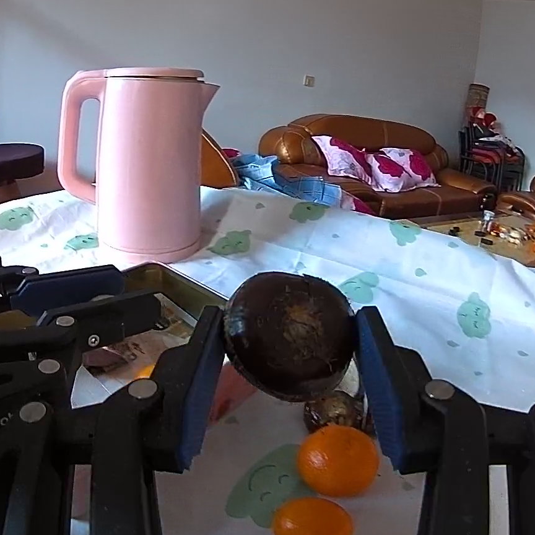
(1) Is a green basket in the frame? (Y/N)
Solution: N
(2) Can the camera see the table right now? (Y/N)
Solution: Y
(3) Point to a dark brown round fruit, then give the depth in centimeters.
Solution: (291, 342), 10.4 cm
